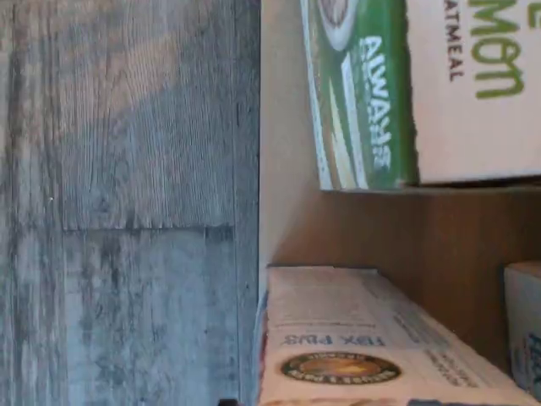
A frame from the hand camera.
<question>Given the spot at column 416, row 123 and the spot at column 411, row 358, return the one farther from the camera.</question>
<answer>The spot at column 411, row 358, it's more distant.</answer>
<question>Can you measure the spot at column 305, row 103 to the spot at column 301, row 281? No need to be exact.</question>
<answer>roughly 11 cm</answer>
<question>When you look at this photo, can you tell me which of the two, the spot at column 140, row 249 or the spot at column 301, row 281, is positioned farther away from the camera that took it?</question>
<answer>The spot at column 140, row 249 is further.</answer>
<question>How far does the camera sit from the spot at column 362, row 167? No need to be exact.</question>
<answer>Approximately 14 cm.</answer>
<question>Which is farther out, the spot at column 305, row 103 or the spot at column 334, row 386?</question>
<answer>That would be the spot at column 305, row 103.</answer>
